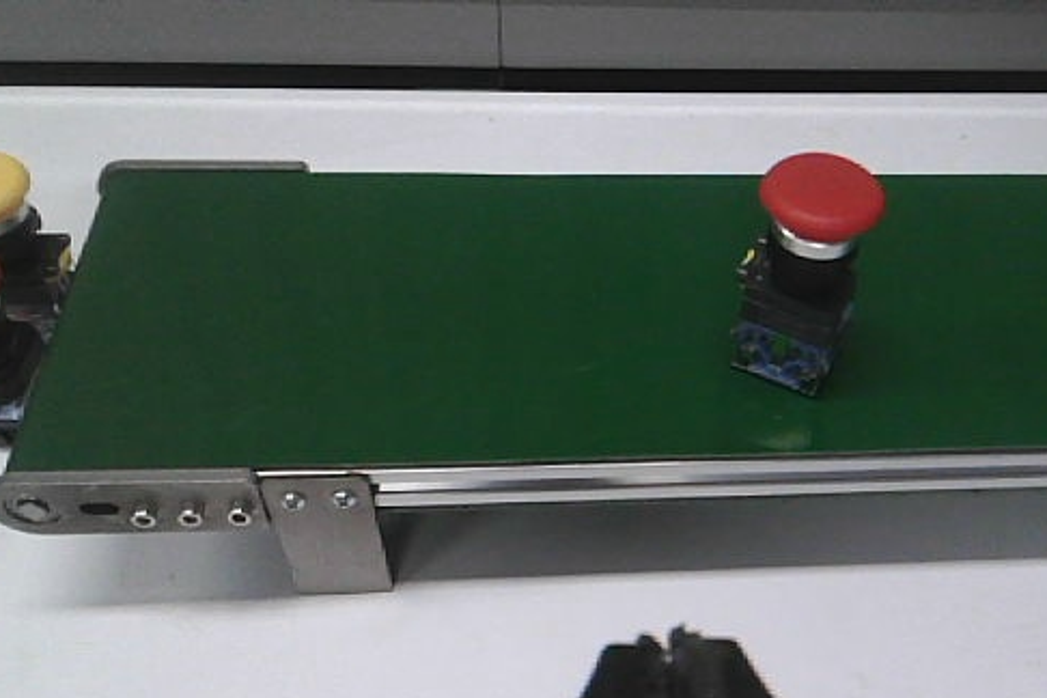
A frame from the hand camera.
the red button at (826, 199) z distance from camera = 33.4 cm
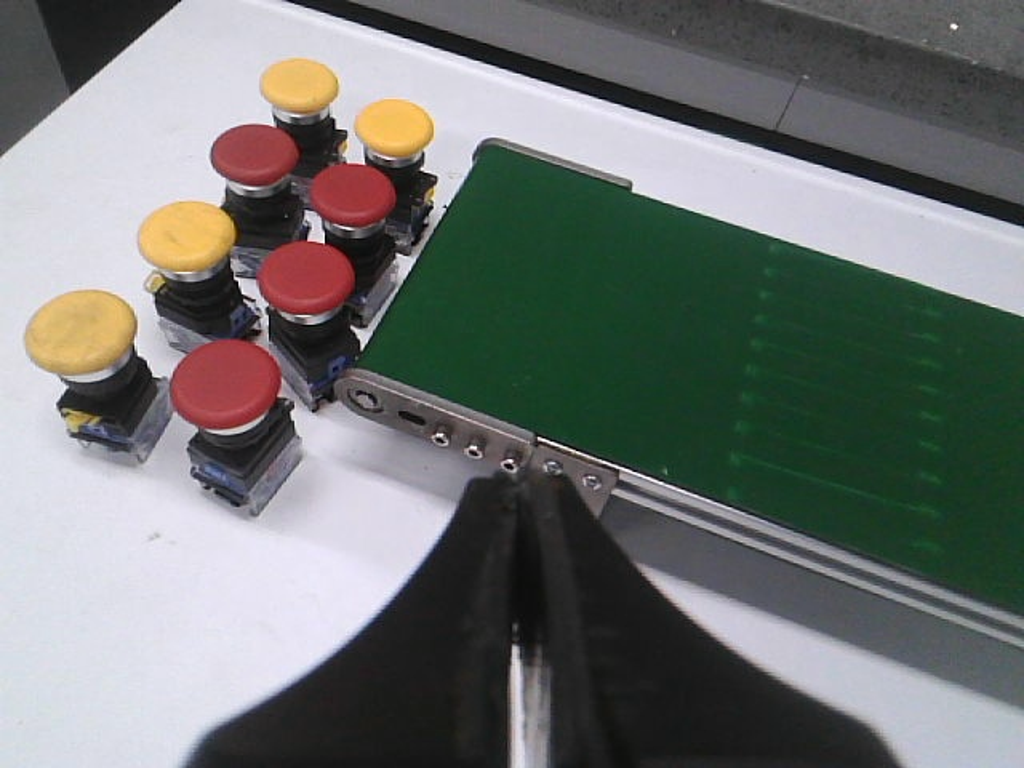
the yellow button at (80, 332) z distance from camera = 29.2 cm
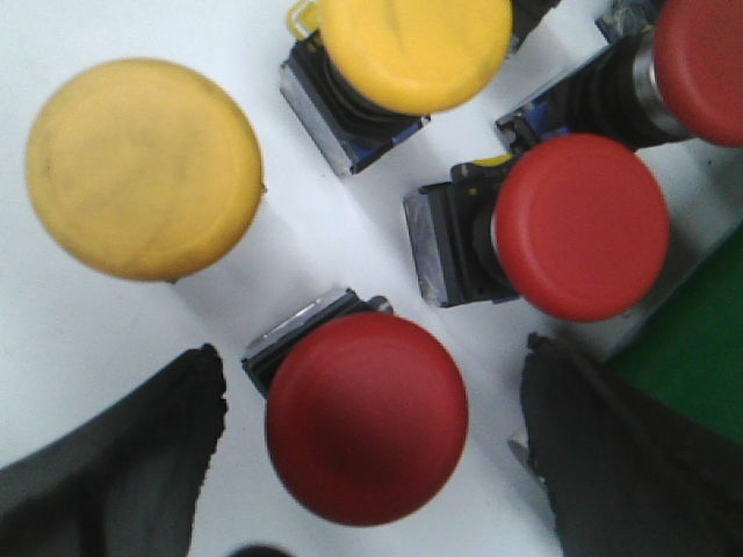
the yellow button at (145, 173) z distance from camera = 9.8 cm
